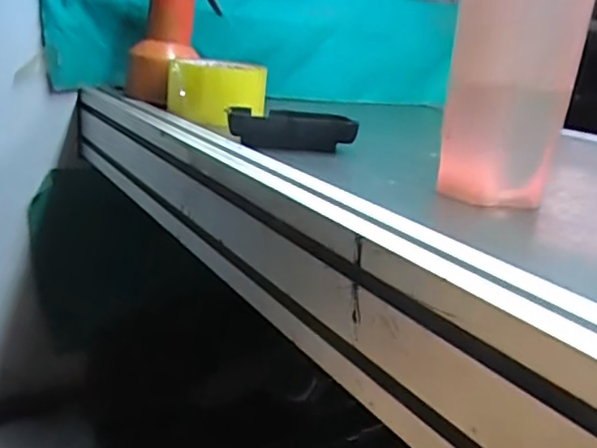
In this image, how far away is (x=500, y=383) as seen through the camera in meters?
0.215

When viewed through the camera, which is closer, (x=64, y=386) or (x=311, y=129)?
(x=311, y=129)

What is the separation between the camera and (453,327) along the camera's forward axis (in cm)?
23.1

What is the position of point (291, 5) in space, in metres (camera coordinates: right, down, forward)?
(-0.009, -0.276, 0.761)

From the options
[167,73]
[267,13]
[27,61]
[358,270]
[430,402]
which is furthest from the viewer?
[267,13]

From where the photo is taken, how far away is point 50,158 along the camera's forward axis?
684 millimetres

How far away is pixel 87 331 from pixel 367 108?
1.748ft

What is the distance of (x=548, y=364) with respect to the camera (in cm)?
19.7

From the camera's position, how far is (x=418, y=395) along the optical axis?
25.2 cm

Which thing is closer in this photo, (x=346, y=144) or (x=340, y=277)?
(x=340, y=277)

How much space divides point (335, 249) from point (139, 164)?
300 millimetres

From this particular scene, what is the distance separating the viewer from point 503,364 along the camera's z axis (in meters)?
0.213

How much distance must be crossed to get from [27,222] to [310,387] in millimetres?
394

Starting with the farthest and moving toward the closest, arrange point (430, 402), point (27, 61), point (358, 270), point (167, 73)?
point (27, 61)
point (167, 73)
point (358, 270)
point (430, 402)

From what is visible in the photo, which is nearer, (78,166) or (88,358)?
(78,166)

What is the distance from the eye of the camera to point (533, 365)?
0.202 m

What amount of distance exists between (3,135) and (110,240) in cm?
16.6

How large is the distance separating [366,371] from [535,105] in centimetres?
21.3

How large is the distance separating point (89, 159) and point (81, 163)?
0.90 inches

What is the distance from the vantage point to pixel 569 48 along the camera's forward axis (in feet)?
1.036

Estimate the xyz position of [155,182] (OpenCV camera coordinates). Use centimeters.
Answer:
(-12.1, -3.5, 50.9)

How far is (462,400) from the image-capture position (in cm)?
23.0

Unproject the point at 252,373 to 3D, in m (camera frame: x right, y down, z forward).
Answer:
(-0.057, 0.187, 0.751)
